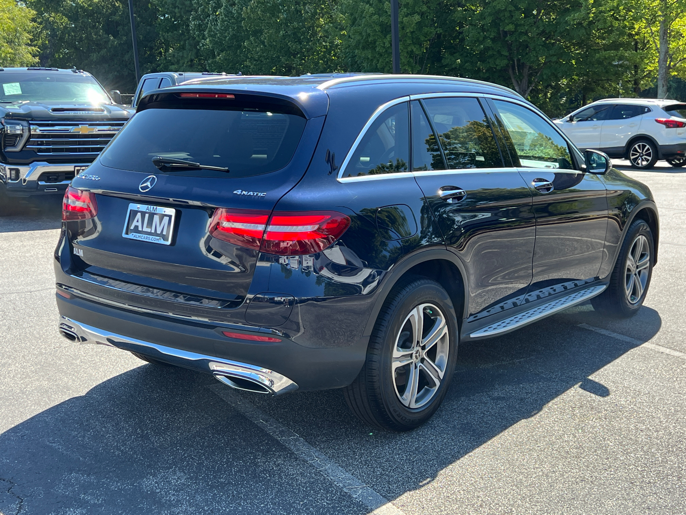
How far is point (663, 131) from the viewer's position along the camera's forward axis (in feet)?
57.9

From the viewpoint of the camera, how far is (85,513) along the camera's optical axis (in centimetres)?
297

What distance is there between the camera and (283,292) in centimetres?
316

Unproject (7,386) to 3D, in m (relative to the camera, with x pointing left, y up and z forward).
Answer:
(1.98, -0.76, 4.29)

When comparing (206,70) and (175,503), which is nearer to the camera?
(175,503)

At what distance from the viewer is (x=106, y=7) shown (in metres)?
55.5

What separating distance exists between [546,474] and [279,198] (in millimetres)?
1736

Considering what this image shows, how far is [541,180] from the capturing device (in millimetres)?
4664

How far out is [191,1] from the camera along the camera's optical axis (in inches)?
1919

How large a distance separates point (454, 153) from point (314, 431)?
5.64ft

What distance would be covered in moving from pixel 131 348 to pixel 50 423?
71 cm

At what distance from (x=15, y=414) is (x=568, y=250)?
3.58m

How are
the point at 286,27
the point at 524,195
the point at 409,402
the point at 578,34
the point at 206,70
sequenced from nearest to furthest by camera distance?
the point at 409,402 < the point at 524,195 < the point at 578,34 < the point at 286,27 < the point at 206,70

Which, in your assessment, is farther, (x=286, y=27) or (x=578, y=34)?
(x=286, y=27)

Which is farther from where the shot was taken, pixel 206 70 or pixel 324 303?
pixel 206 70

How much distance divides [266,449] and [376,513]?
0.77 metres

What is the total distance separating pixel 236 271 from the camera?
10.6 feet

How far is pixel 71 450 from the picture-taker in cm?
351

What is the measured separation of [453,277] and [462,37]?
1255 inches

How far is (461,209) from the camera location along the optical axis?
13.0 feet

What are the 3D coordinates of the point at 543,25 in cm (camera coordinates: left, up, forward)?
(-842, 972, 3052)

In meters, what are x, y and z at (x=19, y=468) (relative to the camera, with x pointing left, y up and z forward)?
(1.49, -0.97, 3.34)

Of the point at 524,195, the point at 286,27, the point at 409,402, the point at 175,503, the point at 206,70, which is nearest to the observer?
the point at 175,503
